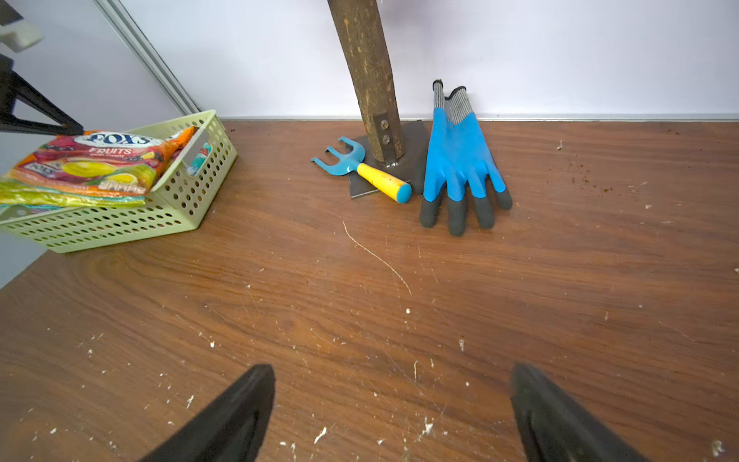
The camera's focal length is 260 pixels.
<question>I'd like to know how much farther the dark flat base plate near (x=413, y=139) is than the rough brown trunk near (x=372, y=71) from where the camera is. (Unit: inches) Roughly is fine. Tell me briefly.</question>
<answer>Close to 5 inches.</answer>
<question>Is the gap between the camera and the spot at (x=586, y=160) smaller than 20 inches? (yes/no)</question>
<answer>Yes.</answer>
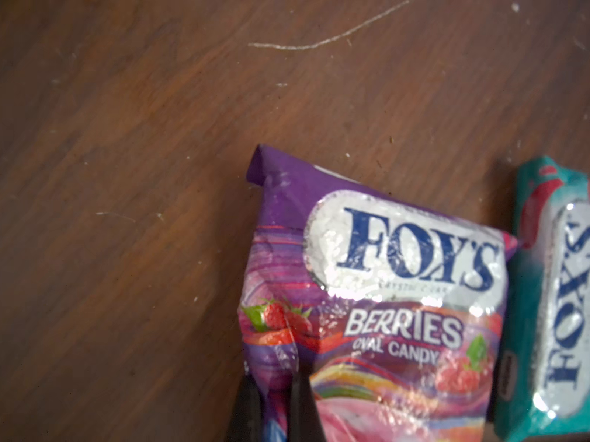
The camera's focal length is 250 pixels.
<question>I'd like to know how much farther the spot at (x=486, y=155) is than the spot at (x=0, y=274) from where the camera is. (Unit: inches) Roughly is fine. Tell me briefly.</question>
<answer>Close to 3 inches.</answer>
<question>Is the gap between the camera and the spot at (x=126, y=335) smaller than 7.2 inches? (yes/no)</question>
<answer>Yes.</answer>
